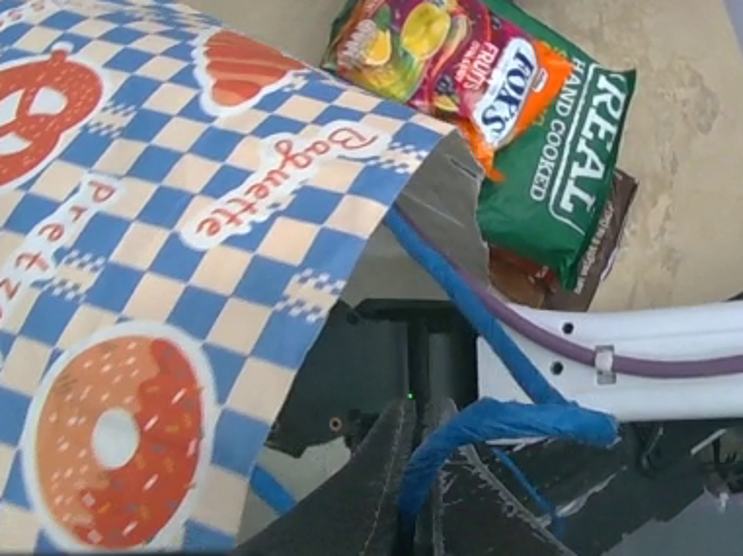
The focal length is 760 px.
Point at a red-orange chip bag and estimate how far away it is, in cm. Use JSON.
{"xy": [418, 43], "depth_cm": 51.1}
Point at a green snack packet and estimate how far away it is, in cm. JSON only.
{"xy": [543, 209], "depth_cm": 55.6}
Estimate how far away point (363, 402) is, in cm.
27.4
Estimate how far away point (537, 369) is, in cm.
32.4
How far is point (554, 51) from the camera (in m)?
0.578
